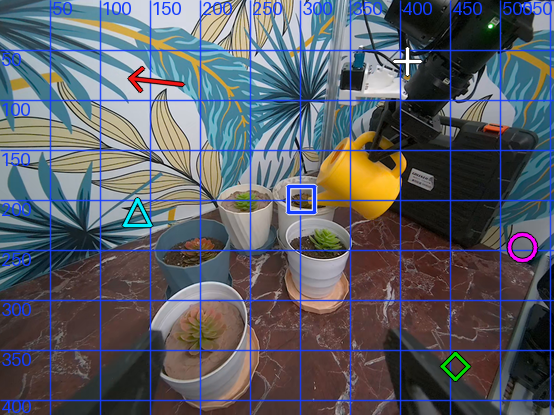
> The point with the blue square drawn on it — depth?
0.588 m
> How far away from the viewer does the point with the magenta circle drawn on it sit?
0.643 m
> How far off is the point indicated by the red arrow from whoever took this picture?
0.523 m
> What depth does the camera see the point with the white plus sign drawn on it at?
0.709 m
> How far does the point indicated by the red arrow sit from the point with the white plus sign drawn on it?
0.764 m
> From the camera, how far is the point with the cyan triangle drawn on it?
0.640 m
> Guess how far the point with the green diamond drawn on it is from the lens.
0.391 m
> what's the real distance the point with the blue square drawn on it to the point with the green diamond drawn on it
0.407 m
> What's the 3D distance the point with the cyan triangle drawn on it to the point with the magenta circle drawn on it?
1.057 m
